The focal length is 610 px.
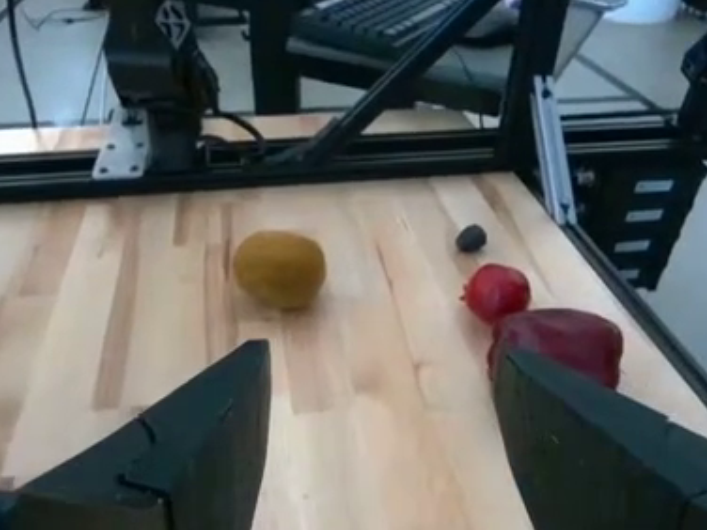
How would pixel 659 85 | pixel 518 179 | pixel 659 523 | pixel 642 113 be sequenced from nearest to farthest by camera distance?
1. pixel 659 523
2. pixel 518 179
3. pixel 642 113
4. pixel 659 85

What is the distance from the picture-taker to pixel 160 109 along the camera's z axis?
1.924 feet

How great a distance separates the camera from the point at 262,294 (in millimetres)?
462

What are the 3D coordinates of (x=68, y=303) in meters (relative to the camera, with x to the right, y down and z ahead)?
(-0.227, 0.031, 0.473)

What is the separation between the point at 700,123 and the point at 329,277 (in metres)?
0.493

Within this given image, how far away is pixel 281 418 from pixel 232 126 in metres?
0.450

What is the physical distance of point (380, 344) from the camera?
451 millimetres

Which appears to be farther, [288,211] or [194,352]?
[288,211]

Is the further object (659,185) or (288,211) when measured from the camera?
(659,185)

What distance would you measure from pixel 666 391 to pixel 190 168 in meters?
0.467

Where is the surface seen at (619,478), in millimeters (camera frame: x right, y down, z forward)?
(30, 24, 70)

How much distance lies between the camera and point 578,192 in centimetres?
70.7

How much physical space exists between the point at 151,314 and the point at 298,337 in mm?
117

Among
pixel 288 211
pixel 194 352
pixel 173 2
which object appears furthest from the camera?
pixel 288 211

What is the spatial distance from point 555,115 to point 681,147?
18.8 centimetres

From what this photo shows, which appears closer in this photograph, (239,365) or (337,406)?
(239,365)

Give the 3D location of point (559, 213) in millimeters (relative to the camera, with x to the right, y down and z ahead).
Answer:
(199, -50, 600)

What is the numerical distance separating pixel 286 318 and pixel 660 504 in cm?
41.5

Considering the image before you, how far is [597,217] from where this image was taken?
727 millimetres

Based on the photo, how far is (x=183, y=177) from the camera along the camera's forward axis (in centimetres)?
61.0

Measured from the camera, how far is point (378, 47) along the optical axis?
76.2 cm

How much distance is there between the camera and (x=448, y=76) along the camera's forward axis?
756 mm

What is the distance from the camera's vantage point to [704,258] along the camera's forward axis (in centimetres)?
207.5
